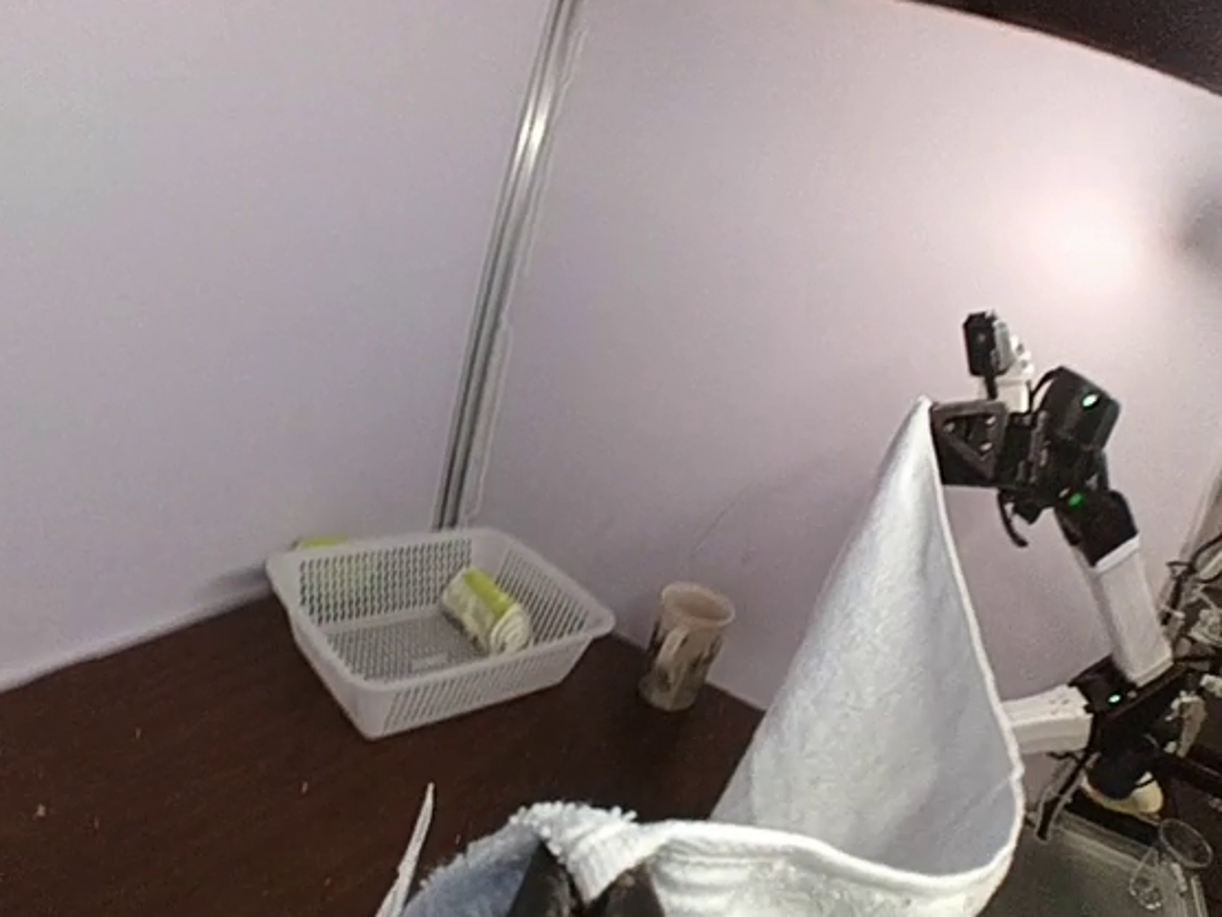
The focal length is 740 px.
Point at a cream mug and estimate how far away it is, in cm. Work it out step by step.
Location: (687, 635)
Edge pixels: (654, 706), (704, 589)
Size in pixels = sqrt((704 - 654)^2 + (706 - 589)^2) = 127 px
Actual size: about 15.8 cm
Depth = focal length * actual size / size in pixels = 740 * 15.8 / 127 = 92.1 cm
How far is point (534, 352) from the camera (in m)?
1.10
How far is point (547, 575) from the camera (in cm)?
93.2
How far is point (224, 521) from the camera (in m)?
0.83
